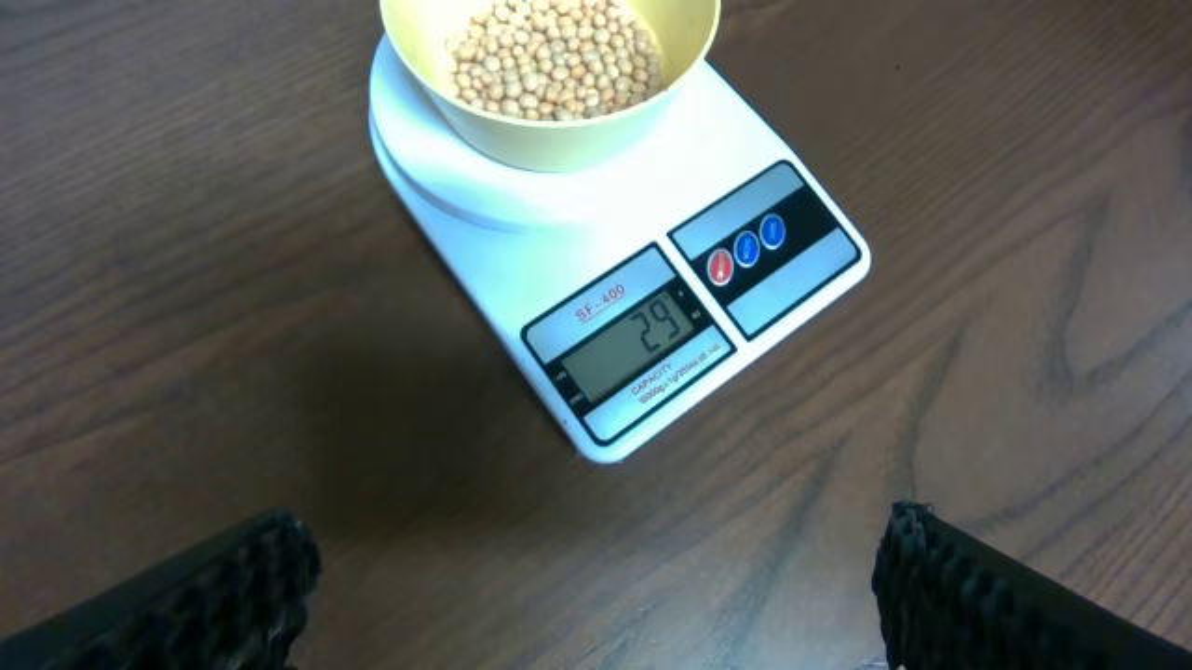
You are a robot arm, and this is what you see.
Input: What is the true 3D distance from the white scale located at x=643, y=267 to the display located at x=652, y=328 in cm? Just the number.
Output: 2.6
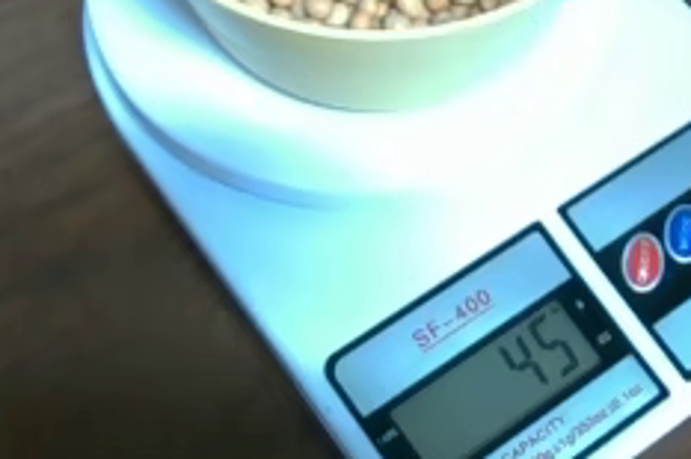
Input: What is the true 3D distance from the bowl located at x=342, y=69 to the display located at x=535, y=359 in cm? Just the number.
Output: 8.3
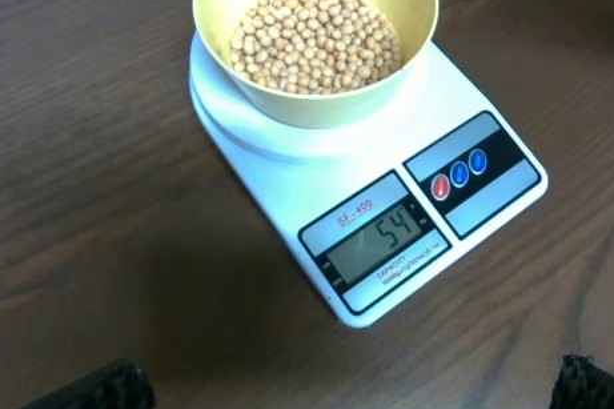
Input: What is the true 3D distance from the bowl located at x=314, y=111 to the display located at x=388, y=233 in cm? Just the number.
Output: 7.6
